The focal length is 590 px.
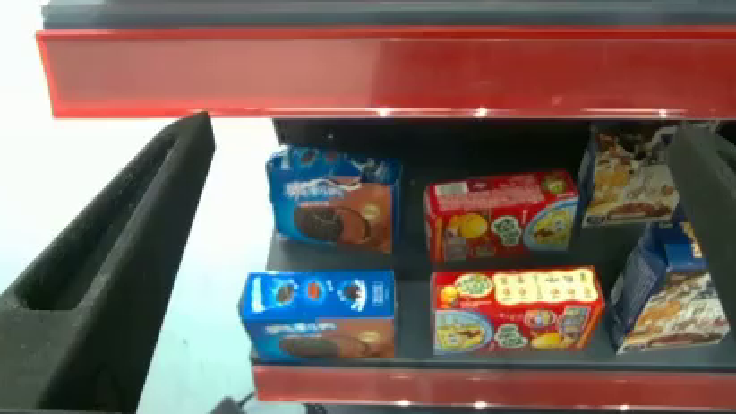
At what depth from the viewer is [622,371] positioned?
547 millimetres

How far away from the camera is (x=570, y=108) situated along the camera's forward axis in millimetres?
256

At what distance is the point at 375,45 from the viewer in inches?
9.90

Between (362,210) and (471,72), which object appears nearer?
(471,72)

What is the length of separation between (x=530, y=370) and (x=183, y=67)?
0.441m

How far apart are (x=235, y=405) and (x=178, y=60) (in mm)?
913

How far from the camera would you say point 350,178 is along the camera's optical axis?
0.614 m

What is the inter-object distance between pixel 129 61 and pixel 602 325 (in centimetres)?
49.6

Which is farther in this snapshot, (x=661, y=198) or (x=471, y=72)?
(x=661, y=198)

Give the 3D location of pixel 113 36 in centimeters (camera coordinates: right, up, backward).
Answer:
(-11.2, 7.6, -25.9)

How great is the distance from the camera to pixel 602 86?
0.813 feet

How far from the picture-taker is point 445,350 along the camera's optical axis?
1.893 feet

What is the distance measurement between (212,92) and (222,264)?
1052mm

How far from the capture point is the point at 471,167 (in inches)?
25.73

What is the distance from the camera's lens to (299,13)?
10.05 inches

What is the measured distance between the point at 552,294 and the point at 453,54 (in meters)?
0.334

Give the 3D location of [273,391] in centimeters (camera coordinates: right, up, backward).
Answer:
(-9.8, -19.1, -62.3)

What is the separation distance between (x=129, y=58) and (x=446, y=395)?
46.6cm

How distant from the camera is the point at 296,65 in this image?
0.857 ft

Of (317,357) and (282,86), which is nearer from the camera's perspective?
(282,86)

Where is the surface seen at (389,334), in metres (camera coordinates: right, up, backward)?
(0.021, -0.117, -0.549)
